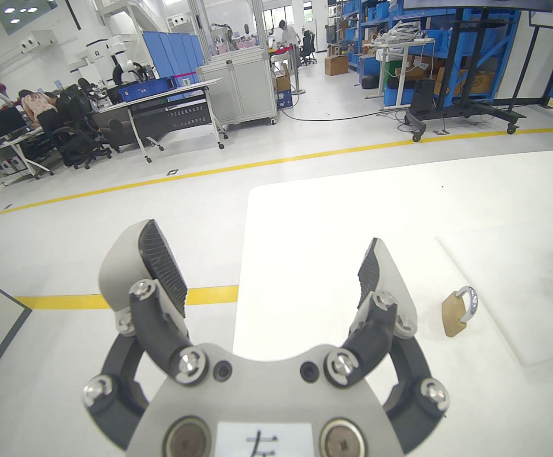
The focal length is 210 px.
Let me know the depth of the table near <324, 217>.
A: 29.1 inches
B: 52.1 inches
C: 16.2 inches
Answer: C
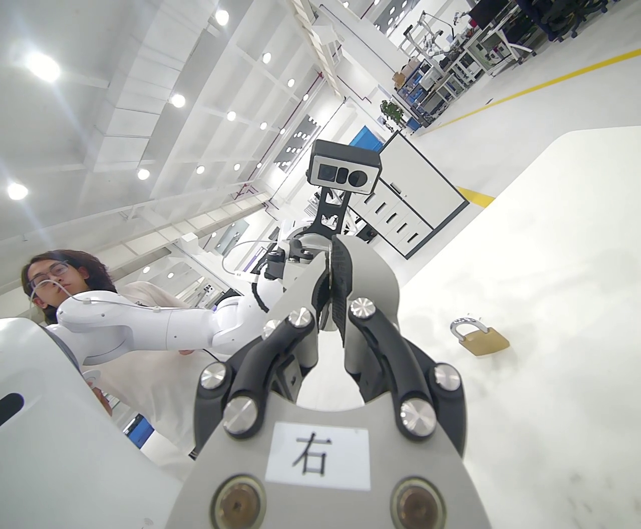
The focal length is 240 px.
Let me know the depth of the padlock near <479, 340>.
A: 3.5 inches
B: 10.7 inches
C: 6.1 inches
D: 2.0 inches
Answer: B
